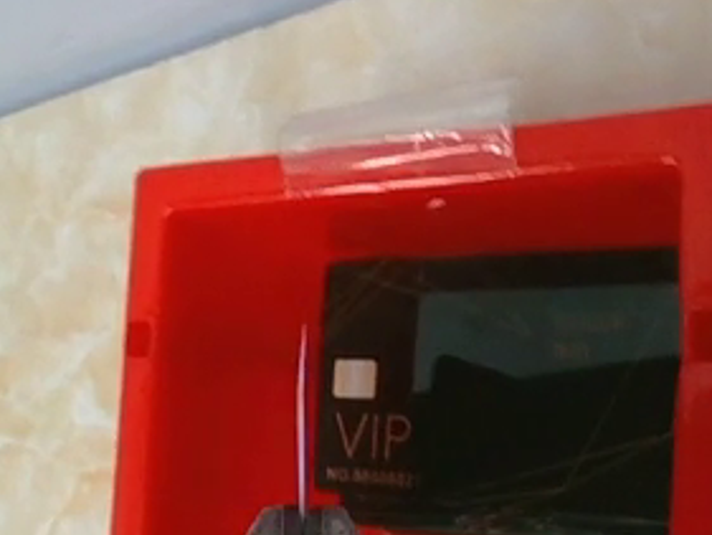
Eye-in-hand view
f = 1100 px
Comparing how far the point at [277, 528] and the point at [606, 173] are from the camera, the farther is the point at [606, 173].
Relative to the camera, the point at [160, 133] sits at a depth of 33.3 cm.
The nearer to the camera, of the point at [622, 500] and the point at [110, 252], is the point at [622, 500].
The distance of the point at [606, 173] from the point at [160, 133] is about 18.8 cm.
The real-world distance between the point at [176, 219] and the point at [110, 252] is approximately 12.8 cm.
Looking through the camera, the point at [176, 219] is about 21.7 cm away.
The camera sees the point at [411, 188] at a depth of 19.0 cm.
